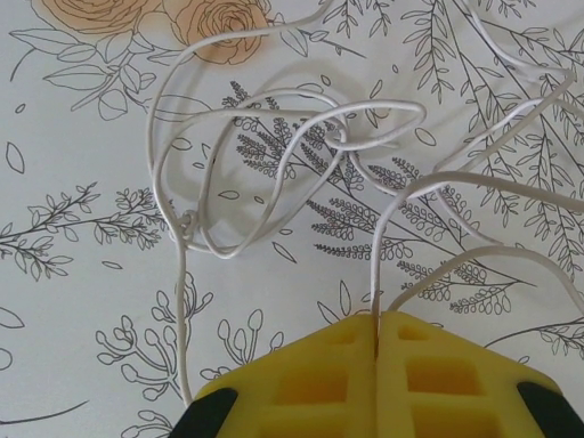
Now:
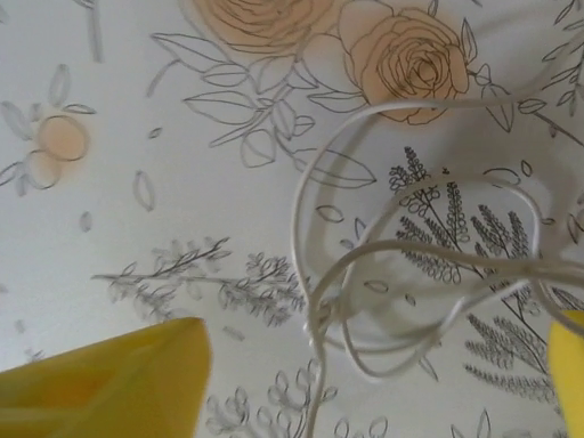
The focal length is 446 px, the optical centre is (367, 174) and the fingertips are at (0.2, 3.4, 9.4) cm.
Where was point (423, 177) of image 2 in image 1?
[247, 99]
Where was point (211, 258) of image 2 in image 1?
[83, 202]
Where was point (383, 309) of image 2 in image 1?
[239, 213]
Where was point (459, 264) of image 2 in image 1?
[291, 161]
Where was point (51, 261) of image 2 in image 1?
out of view
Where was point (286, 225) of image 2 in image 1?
[145, 160]
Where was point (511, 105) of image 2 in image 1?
[304, 37]
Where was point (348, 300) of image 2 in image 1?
[206, 210]
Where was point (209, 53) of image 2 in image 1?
[61, 39]
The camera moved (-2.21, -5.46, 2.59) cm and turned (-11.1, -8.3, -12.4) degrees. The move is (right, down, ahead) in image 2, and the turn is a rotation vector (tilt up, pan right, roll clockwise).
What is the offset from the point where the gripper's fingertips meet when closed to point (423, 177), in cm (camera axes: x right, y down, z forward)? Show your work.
In image 1: (247, 99)
Lens distortion: small
With the camera's turn undone = (247, 99) rotated by (11.1, 8.3, 12.4) degrees = (338, -9)
Disparity in y = -9 - 177 = -186 px
Pixels from centre = -9 - 174 = -183 px
Depth = (focal length · move down - pixels from centre · move ahead) / disparity = (446 · (-5.46) - (-183) · 2.59) / (-186) = (-2435.16 - (-473.97)) / (-186) = -1961.19 / (-186) = 10.5 cm
Right of the camera = (x - centre x) · depth / focal length = (423 - 367) · 10.5 / 446 = 1.3 cm
Down from the camera = (y - centre y) · depth / focal length = (177 - 174) · 10.5 / 446 = 0.1 cm
Offset = (right, down, depth) - fingertips = (1.3, 0.1, 10.5) - (0.2, 3.4, 9.4) = (1.1, -3.3, 1.1) cm
Is that point where the fingertips would close? no
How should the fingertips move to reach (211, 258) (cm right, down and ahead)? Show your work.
In image 1: (83, 202)
Lens distortion: small
With the camera's turn undone = (83, 202) rotated by (11.1, 8.3, 12.4) degrees = (172, 65)
Disparity in y = 65 - 258 = -193 px
Pixels from centre = 65 - 174 = -109 px
Depth = (focal length · move down - pixels from centre · move ahead) / disparity = (446 · (-5.46) - (-109) · 2.59) / (-193) = (-2435.16 - (-282.31)) / (-193) = -2152.85 / (-193) = 11.2 cm
Right of the camera = (x - centre x) · depth / focal length = (211 - 367) · 11.2 / 446 = -3.9 cm
Down from the camera = (y - centre y) · depth / focal length = (258 - 174) · 11.2 / 446 = 2.1 cm
Offset = (right, down, depth) - fingertips = (-3.9, 2.1, 11.2) - (0.2, 3.4, 9.4) = (-4.1, -1.3, 1.8) cm
Is that point where the fingertips would close? no
